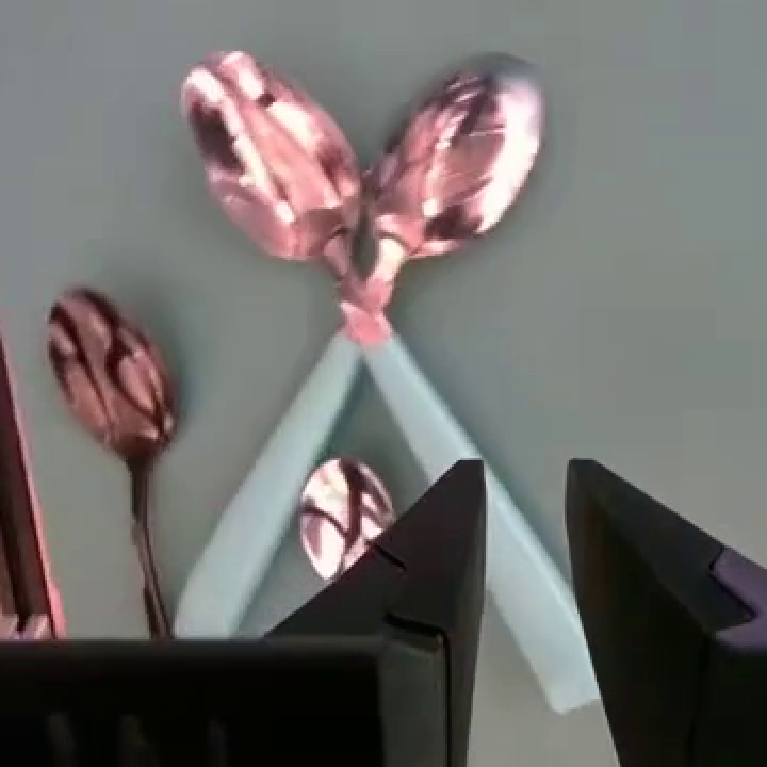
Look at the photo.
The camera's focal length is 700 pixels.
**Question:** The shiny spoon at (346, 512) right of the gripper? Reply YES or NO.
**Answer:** NO.

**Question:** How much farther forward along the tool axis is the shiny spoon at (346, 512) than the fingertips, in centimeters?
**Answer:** 7.4 cm.

